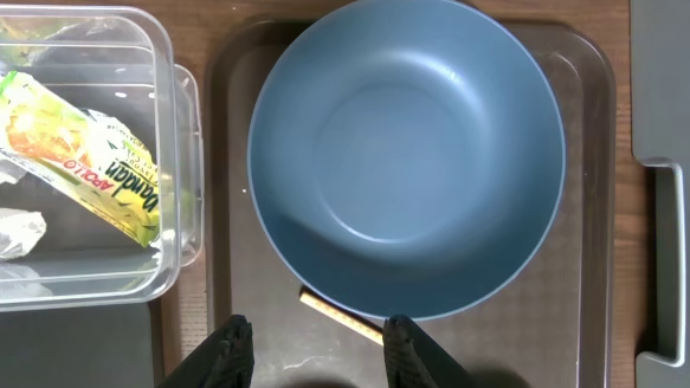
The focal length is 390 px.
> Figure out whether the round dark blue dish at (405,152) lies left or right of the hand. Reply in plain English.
The round dark blue dish at (405,152) is positioned to the gripper's right.
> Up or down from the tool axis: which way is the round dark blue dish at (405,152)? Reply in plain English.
To aim directly at the round dark blue dish at (405,152), the end effector must shift, in its own frame, down.
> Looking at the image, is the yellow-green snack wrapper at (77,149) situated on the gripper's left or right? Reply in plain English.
With respect to the fingers, the yellow-green snack wrapper at (77,149) is located on the left.
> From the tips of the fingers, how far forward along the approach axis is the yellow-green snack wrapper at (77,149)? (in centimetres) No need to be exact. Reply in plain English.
Along the tool axis, the yellow-green snack wrapper at (77,149) sits beyond the tool tip by 16 cm.
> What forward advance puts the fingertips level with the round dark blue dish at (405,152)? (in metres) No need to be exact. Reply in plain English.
Moving straight along its axis, the tool tip reaches the level of the round dark blue dish at (405,152) after 0.20 m.
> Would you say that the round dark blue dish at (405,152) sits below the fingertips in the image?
No.
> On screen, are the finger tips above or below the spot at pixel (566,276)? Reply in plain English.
The finger tips appear below the spot at pixel (566,276) in the camera image.
